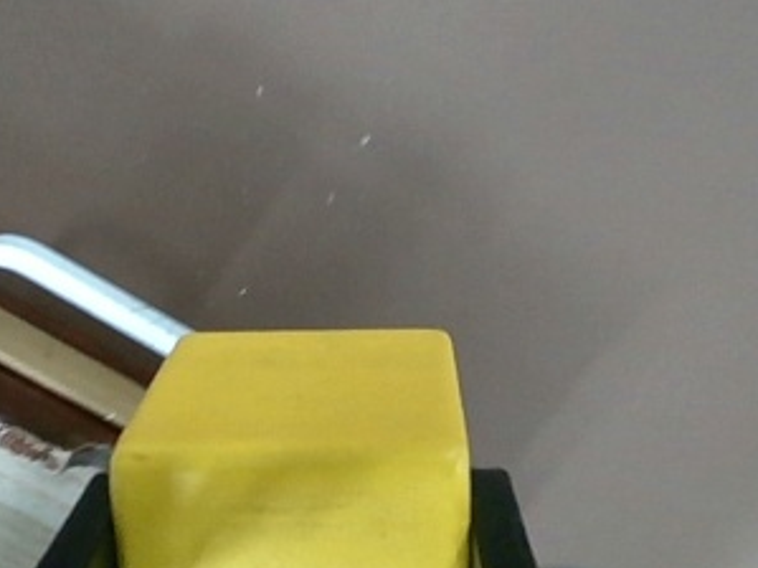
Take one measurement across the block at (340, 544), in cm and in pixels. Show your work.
Real size ≈ 5.1 cm
Endpoints: (118, 548), (470, 543)
Size in pixels = √((470 − 118)² + (548 − 543)²) = 352 px
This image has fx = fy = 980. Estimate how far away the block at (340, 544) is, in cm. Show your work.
Distance = focal length × real size / size in pixels = 980 × 5.1 / 352 = 14.2 cm
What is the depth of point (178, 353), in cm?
17.5
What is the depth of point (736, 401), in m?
0.526
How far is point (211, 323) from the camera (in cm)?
49.1
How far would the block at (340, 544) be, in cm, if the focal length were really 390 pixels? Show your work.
Distance = focal length × real size / size in pixels = 390 × 5.1 / 352 = 5.7 cm
